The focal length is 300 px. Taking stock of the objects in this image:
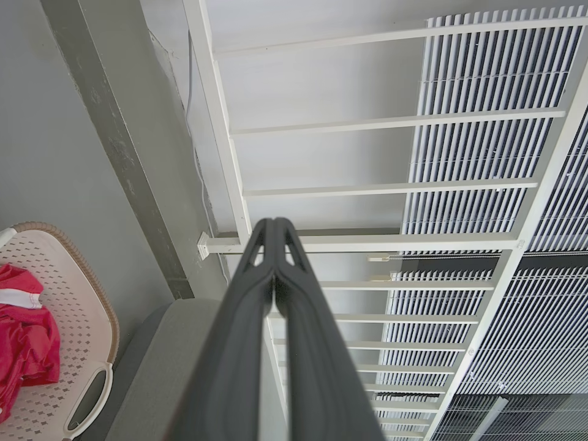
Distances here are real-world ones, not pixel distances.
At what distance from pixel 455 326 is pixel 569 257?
44.2 centimetres

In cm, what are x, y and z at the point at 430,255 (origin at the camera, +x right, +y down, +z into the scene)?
(46.1, 11.9, 106.3)

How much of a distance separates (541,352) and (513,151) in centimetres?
103.3

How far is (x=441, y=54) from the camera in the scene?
2.200 feet

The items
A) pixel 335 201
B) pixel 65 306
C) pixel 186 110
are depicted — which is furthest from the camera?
pixel 335 201

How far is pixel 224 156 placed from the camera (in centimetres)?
77.7

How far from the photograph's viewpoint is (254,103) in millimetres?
946

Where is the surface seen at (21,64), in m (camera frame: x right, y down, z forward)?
(-0.452, -0.261, 0.427)

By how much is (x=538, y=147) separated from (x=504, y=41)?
28.1cm

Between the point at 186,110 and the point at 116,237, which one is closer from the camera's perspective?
the point at 116,237

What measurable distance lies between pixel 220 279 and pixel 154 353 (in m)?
0.576

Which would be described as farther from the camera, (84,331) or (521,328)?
(521,328)

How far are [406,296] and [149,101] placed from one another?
3.503 feet

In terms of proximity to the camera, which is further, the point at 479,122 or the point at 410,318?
the point at 410,318

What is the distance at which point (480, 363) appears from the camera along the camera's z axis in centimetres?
139.2

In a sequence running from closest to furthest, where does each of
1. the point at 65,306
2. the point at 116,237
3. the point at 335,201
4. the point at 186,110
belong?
1. the point at 65,306
2. the point at 116,237
3. the point at 186,110
4. the point at 335,201

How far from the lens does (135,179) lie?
67.8cm

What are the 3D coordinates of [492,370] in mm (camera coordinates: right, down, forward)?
(891, 674, 1416)

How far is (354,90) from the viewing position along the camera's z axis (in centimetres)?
91.5

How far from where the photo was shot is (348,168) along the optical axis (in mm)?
1075

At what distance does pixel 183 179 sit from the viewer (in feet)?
2.885

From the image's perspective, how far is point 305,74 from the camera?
891 mm

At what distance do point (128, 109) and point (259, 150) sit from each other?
1.630ft
